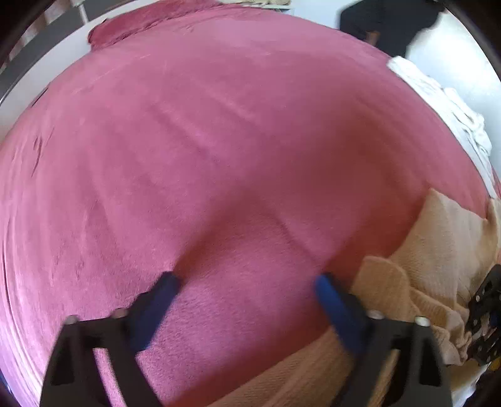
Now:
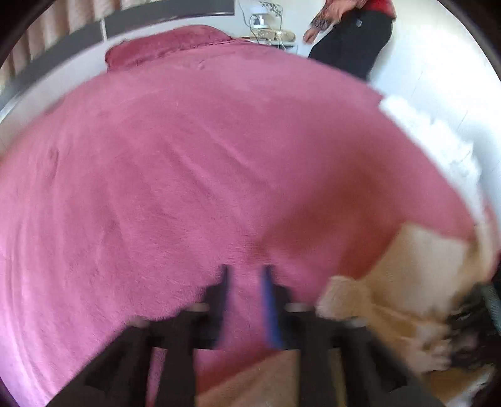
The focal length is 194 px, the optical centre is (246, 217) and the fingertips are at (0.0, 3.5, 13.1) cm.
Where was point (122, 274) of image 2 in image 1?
[110, 263]
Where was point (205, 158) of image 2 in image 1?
[199, 115]
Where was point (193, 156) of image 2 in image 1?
[185, 114]
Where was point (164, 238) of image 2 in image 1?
[155, 214]
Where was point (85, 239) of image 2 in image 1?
[68, 227]
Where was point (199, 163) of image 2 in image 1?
[192, 121]
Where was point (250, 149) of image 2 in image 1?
[252, 102]
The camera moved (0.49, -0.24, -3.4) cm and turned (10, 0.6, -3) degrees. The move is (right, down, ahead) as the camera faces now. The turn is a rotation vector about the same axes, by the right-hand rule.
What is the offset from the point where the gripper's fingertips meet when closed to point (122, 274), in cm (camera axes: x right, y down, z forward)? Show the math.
Same point in image 1: (110, 263)
Lens distortion: too large to triangulate
Depth ≈ 13.8 cm
Right of the camera ≈ -10.7 cm
Down from the camera ≈ 4.9 cm
From the fingertips = (right, down, depth) - fingertips = (-10.7, 4.9, 13.8) - (0.0, 3.5, 13.1) = (-10.7, 1.4, 0.7) cm
Between the fingers? no
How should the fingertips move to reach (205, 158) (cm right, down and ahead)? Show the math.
Same point in image 1: (199, 115)
Lens distortion: too large to triangulate
Depth ≈ 20.3 cm
Right of the camera ≈ -4.5 cm
Down from the camera ≈ -6.4 cm
From the fingertips = (right, down, depth) - fingertips = (-4.5, -6.4, 20.3) - (0.0, 3.5, 13.1) = (-4.5, -9.9, 7.2) cm
Between the fingers? no
